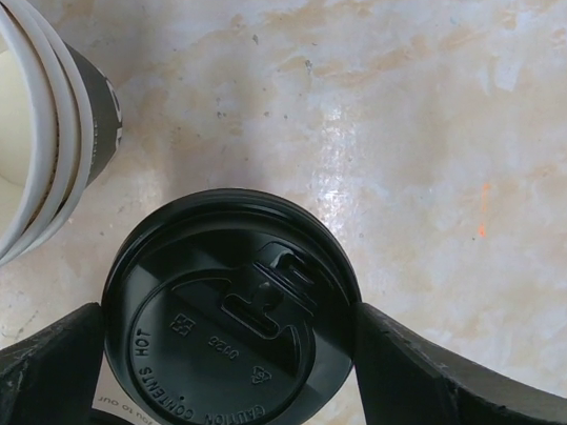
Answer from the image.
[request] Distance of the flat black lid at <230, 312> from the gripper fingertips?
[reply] 12mm.
